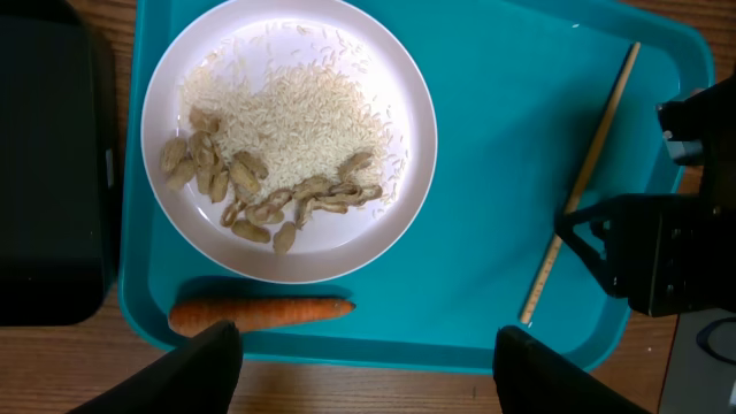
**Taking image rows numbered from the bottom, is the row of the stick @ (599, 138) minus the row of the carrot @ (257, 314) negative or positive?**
positive

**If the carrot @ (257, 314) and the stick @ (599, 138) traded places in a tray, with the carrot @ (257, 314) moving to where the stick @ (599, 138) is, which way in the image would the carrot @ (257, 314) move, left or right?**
right

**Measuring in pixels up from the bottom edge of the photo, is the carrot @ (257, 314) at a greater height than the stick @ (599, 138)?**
no

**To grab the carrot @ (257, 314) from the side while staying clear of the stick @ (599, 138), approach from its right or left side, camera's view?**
left

